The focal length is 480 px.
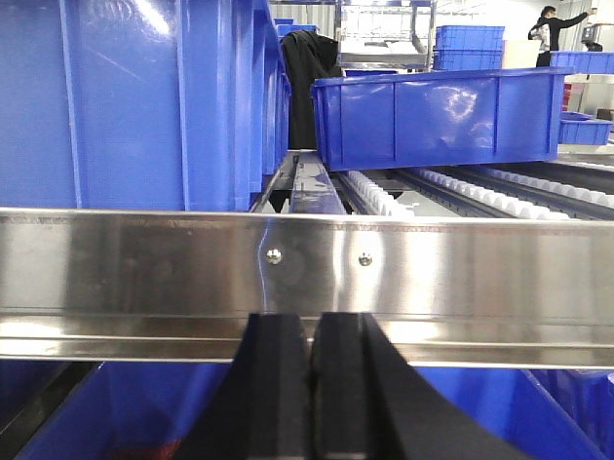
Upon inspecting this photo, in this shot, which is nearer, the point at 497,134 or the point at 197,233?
the point at 197,233

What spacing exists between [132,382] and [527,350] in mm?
721

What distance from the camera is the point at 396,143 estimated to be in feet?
2.95

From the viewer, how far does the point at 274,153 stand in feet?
2.27

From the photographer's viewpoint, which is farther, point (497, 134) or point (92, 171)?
point (497, 134)

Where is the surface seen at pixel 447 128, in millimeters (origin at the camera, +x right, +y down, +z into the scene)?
(260, -189, 895)

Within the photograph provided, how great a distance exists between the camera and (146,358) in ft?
0.98

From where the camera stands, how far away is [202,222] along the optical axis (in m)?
0.29

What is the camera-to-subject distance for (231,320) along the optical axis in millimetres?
309

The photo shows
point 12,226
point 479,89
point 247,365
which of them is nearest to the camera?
point 247,365

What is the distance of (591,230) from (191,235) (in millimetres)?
243

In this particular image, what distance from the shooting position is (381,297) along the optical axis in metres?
0.31

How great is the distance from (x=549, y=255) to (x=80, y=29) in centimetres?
31.0

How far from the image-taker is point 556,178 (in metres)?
0.85

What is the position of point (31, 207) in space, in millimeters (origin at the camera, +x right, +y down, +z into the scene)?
(-173, -15, 309)

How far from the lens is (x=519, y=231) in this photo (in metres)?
0.30

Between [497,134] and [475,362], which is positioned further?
[497,134]

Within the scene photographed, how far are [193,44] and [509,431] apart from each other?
2.537ft

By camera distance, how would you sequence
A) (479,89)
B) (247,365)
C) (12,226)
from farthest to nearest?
(479,89)
(12,226)
(247,365)

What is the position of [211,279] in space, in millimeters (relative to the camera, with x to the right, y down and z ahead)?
(-59, 30, 302)

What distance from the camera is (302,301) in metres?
0.31

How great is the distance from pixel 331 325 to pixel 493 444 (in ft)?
0.15

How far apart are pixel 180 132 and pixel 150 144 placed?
21 mm
